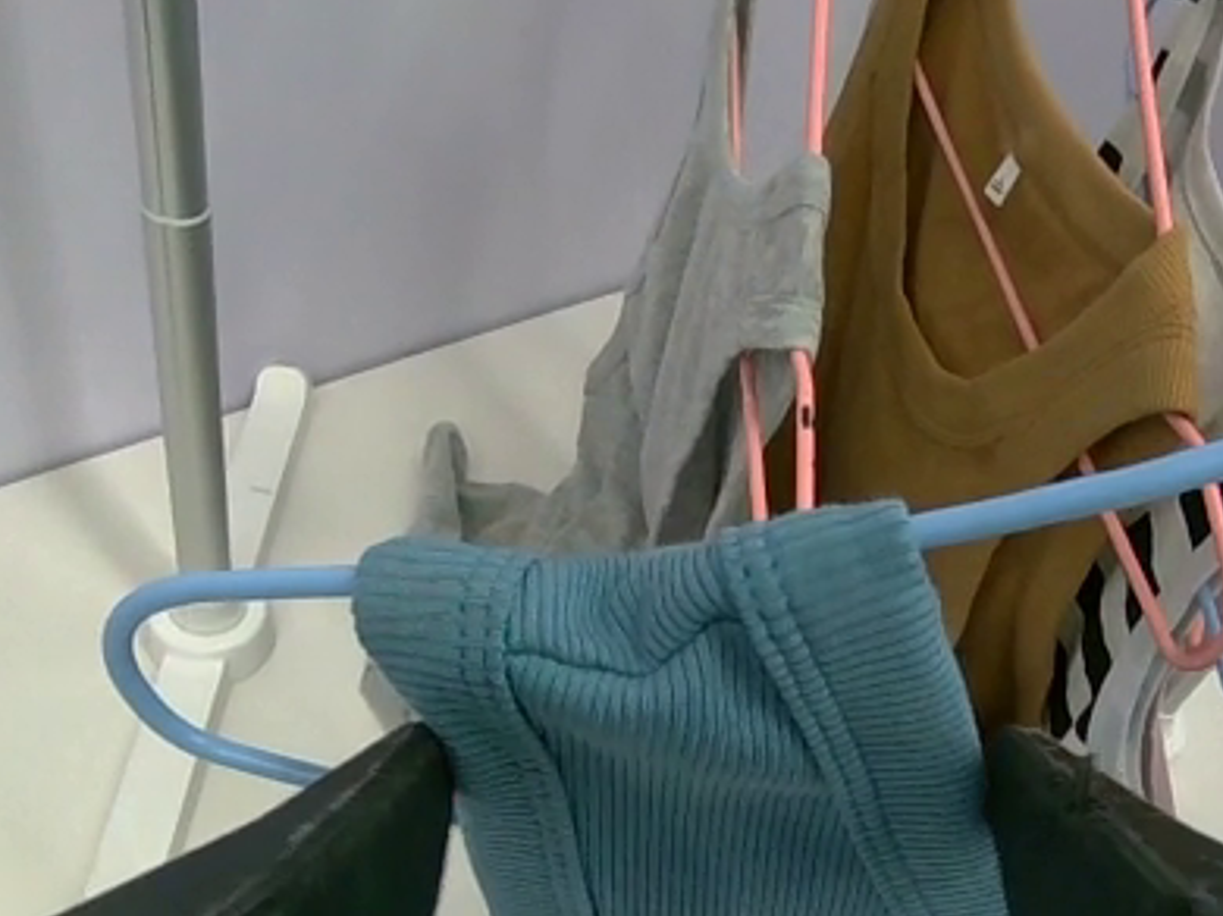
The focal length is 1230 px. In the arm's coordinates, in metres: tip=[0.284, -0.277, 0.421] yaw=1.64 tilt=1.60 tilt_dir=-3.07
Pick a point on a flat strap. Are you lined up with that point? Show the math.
Flat strap: at (851, 676)
Where the gripper would land, going straight down: (728, 765)
Error right in the picture ≈ 0.009 m
Error up in the picture ≈ -0.001 m
Picture right, in the arm's axes = (cos(yaw), sin(yaw)) = (cos(1.64), sin(1.64)) = (-0.069, 0.998)
Picture up, in the arm's axes = (-sin(yaw), cos(yaw)) = (-0.998, -0.069)
Move = error right · picture right + error up · picture up = 0.009 · (-0.069, 0.998) + (-0.001) · (-0.998, -0.069) = (0.000, 0.009) m
Target = tip + move = (0.284, -0.277) + (0.000, 0.009) = (0.284, -0.268) m
Distance to move = √(0.000² + 0.009²) = 0.009 m
Lined up (within 0.02 m)? 0.009 < 0.02, so yes
